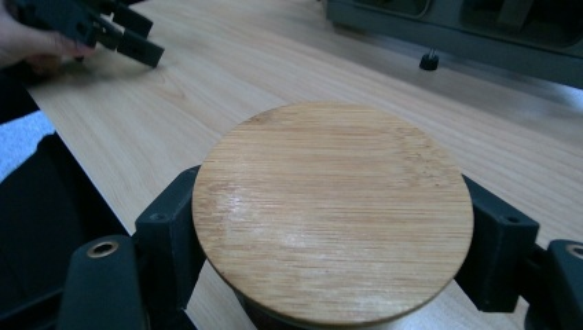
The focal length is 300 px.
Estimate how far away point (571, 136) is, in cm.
21.0
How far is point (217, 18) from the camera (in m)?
0.407
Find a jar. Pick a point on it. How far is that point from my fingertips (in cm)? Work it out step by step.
Where the fingertips would meet: pixel (314, 182), depth ≈ 11.2 cm
Jar: pixel (333, 212), depth ≈ 6.8 cm
Ahead = object depth − fingertip depth = 6.8 − 11.2 = -4.4 cm
Right of the fingertips ≈ 0.1 cm
Down from the fingertips ≈ 0.4 cm
Distance = √(ahead² + right² + down²) = √((-4.4)² + 0.1² + 0.4²) = 4.4 cm
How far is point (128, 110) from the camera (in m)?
0.263
